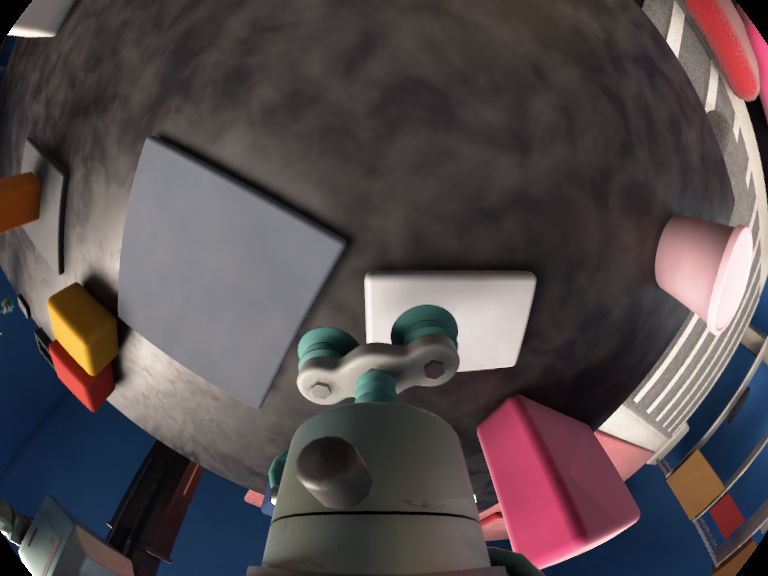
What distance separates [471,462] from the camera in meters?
0.274

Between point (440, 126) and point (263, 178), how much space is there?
0.115 meters

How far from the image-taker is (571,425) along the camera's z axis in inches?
8.75

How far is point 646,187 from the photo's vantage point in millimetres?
151

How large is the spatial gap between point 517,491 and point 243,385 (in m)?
0.241

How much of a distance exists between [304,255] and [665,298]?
375 millimetres

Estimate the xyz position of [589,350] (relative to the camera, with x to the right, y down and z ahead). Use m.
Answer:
(0.204, 0.062, 0.213)

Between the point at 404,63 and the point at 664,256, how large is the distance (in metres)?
0.280

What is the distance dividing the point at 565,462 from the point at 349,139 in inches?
11.01

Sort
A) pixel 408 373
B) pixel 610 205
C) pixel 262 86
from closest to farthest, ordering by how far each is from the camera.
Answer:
1. pixel 408 373
2. pixel 262 86
3. pixel 610 205

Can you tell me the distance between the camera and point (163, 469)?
19.28 inches

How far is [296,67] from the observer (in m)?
0.126

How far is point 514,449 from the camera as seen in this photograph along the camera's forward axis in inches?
7.10

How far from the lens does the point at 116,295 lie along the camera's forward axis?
0.182m

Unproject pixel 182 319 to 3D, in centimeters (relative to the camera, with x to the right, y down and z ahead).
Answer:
(-16.5, 2.6, 18.1)

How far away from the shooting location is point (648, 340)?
0.709 feet

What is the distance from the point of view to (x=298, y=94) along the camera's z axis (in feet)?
0.438

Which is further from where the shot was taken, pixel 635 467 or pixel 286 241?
pixel 635 467

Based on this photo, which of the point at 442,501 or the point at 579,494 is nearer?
the point at 442,501

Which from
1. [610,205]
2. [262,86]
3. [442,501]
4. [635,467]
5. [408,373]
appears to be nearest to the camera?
[442,501]

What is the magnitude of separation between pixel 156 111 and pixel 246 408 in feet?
0.912

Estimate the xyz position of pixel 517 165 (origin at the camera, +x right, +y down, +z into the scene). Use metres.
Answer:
(0.087, -0.080, 0.152)
